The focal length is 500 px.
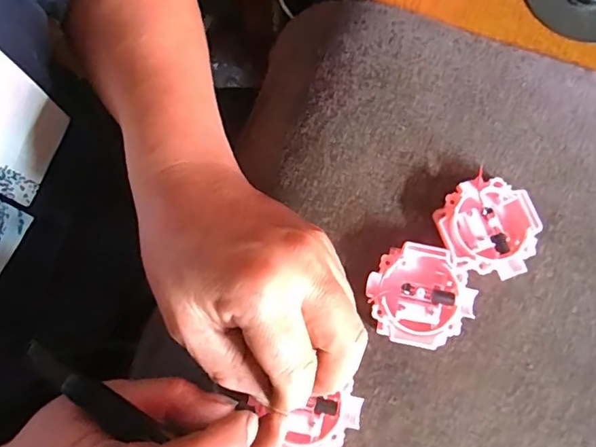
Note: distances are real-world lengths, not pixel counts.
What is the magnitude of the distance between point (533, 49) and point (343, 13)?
4.77 inches

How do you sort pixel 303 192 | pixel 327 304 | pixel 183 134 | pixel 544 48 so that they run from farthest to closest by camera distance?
pixel 544 48 > pixel 303 192 > pixel 183 134 > pixel 327 304

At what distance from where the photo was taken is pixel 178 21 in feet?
0.97

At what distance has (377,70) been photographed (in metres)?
0.30

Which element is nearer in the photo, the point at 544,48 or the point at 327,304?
the point at 327,304

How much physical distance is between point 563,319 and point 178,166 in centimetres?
22.2

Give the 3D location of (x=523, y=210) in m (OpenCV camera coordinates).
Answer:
(0.124, -0.007, 0.274)

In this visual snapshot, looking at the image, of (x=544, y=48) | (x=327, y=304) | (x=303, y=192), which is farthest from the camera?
(x=544, y=48)

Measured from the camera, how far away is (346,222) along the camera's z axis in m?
0.28

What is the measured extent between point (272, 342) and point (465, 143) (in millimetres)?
171

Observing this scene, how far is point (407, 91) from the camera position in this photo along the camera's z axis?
0.977 ft

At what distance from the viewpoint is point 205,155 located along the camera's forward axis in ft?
0.83

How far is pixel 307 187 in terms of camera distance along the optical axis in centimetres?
28.5

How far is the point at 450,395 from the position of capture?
26.5 centimetres

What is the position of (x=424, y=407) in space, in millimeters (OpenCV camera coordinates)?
(67, 97, 263)

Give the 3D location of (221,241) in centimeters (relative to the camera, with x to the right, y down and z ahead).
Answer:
(-3.2, 0.8, 21.1)

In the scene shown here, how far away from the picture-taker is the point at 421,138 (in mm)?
293

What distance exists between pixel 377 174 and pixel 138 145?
131mm

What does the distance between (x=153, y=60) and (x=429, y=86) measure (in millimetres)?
159

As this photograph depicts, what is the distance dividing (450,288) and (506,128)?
10.6 cm

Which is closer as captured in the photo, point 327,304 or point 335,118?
point 327,304

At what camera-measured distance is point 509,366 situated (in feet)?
0.88

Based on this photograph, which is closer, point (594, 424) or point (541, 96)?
point (594, 424)
